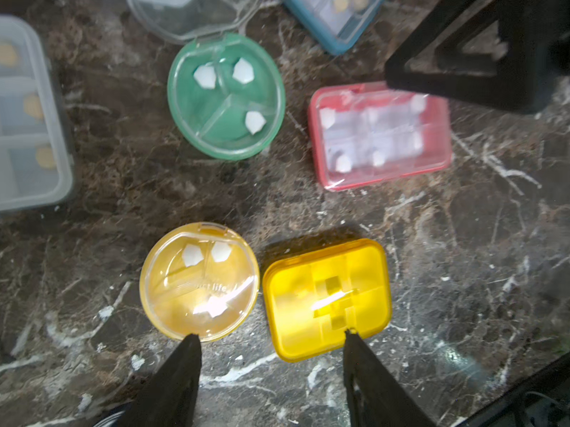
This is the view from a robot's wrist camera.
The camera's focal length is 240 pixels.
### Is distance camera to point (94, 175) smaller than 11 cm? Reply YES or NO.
NO

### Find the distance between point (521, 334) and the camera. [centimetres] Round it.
27

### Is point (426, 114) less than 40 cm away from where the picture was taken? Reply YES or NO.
YES

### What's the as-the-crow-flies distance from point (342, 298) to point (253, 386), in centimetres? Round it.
10

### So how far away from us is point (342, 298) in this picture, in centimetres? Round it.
18

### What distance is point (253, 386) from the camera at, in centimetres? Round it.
19

